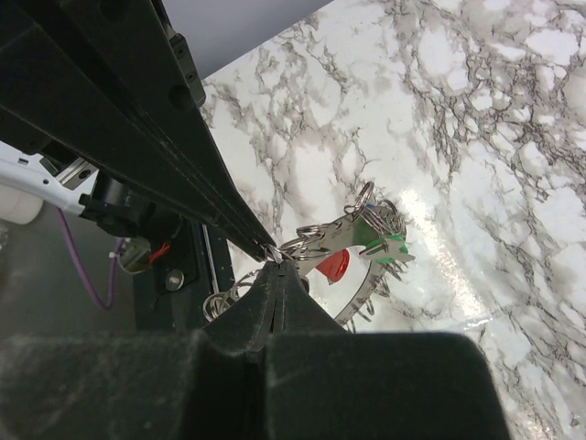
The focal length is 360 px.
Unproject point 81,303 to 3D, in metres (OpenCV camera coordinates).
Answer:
(-0.334, 0.128, 0.557)

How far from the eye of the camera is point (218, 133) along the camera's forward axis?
56.8cm

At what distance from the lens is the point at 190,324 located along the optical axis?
0.467 m

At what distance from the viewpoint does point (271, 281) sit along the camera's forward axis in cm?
11.8

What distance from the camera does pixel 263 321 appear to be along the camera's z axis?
3.39 inches

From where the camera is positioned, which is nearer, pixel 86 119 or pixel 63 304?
pixel 86 119

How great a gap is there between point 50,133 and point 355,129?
41.1cm

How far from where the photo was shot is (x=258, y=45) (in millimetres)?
634

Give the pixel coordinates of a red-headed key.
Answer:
(334, 264)

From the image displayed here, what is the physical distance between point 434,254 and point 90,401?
0.387 metres

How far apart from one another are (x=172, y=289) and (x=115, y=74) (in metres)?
0.427

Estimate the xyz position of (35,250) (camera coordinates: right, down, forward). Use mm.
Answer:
(-475, 52, 649)

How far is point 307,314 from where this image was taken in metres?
0.090

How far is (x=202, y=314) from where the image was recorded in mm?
466

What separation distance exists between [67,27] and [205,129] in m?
0.049

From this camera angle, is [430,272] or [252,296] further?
[430,272]

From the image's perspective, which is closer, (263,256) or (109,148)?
(109,148)

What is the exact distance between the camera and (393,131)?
1.470ft
